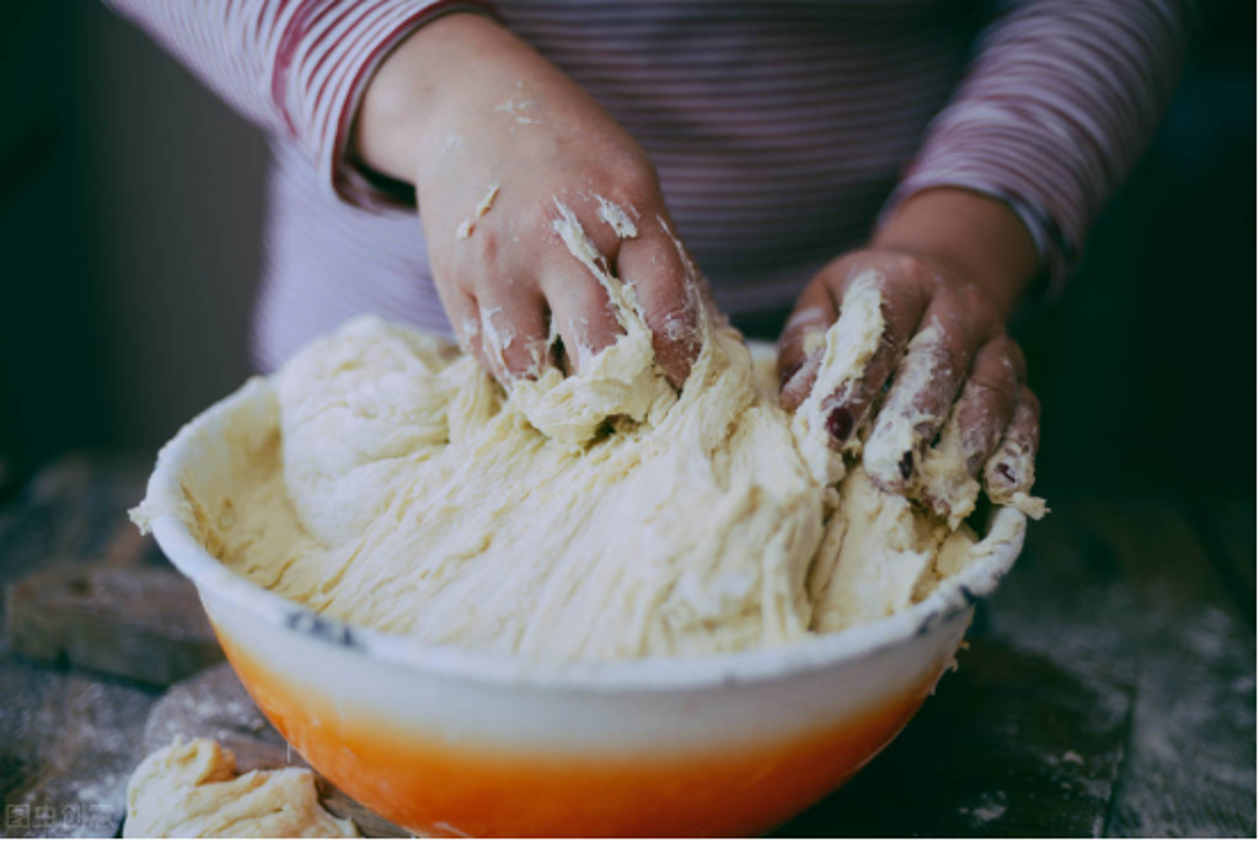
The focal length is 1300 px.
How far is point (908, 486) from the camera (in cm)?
57.0
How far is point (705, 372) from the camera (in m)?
0.592
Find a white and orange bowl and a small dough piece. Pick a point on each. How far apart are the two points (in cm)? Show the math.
White and orange bowl: pixel (566, 712), depth ≈ 47.0 cm
Small dough piece: pixel (224, 798), depth ≈ 56.8 cm
Offset across the image ≈ 16.5 cm
Depth offset = 56.8 − 47.0 = 9.8 cm
Straight-line distance = √(offset across the image² + depth offset²) = √(16.5² + 9.8²) = 19.2 cm
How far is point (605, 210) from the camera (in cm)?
56.7
